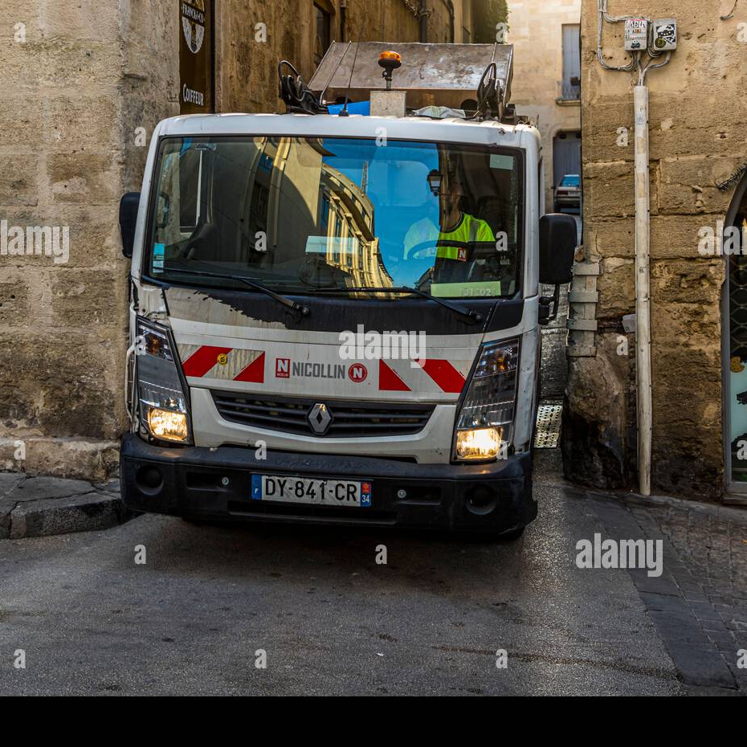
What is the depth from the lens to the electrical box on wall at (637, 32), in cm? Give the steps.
Edge pixels: (636, 18), (636, 51)
Real size parallel to the image plane ≈ 22.3 cm
Apparent size = 51 - 18 = 33 px
Focal length ≈ 1130 px
Depth = focal length * real size / apparent size = 1130 * 22.3 / 33 = 763.6 cm
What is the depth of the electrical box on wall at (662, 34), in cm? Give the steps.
Edge pixels: (663, 18), (663, 53)
Real size parallel to the image plane ≈ 23.1 cm
Apparent size = 53 - 18 = 35 px
Depth = focal length * real size / apparent size = 1130 * 23.1 / 35 = 745.8 cm
